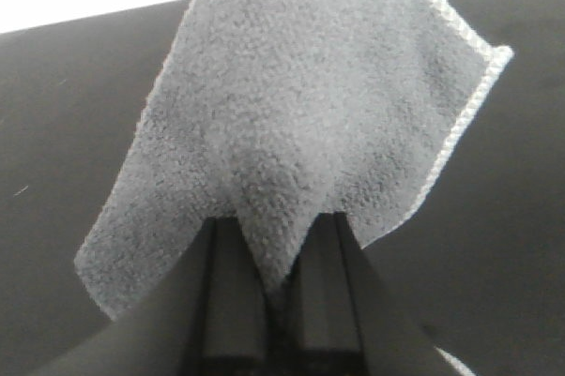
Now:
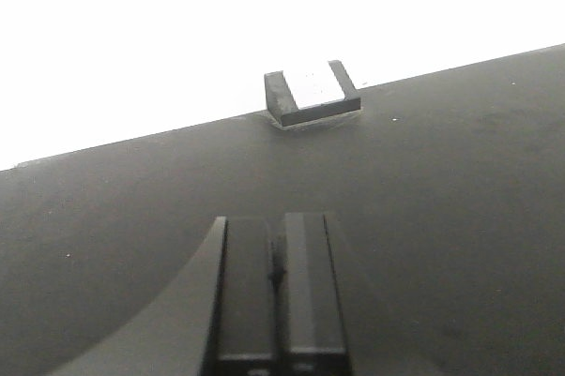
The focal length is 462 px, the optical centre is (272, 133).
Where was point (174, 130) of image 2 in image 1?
[142, 7]
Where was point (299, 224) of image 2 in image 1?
moved
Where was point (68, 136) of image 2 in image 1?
[13, 10]
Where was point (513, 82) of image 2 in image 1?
out of view
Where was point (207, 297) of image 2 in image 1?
on the gripper
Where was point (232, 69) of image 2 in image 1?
out of view
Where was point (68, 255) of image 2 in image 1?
[24, 187]
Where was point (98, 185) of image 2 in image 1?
[54, 85]
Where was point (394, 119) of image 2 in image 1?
hidden
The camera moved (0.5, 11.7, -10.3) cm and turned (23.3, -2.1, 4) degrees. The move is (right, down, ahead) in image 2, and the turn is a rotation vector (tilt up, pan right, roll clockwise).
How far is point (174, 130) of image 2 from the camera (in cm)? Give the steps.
In image 1: (142, 7)
Lens distortion: small
With the camera's turn undone = (142, 7) rotated by (-23.3, 2.1, -4) degrees = (161, 207)
Parallax in y = 207 − 130 = 77 px
Pixels from centre = 207 − 133 = 74 px
Depth = (focal length × move down − pixels from centre × move ahead) / parallax = (462 × 11.7 − 74 × (-10.3)) / 77 = (5405.4 − (-762.2)) / 77 = 6167.6 / 77 = 80.1 cm
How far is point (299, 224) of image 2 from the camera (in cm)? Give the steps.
In image 1: it moved, so can't triangulate
Depth by eye ≈ 11.1 cm
